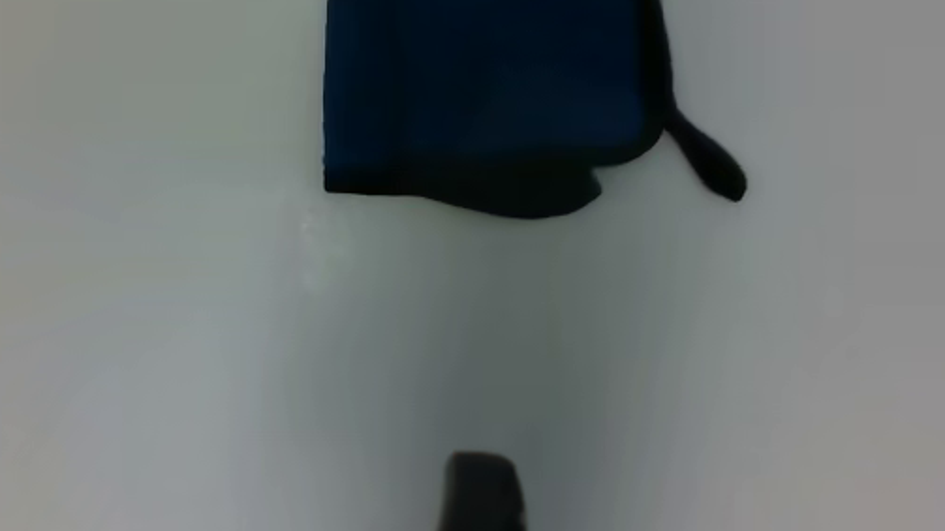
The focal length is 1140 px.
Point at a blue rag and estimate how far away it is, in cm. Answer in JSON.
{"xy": [495, 34], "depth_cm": 41.9}
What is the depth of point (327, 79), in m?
0.422
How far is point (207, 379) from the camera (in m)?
0.409
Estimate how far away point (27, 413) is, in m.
0.403
